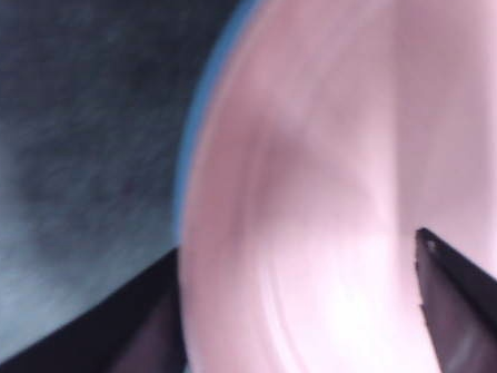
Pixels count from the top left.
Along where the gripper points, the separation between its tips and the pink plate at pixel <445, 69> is 1.7 inches.
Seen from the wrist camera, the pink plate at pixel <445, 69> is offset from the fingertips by 1.5 inches to the right.
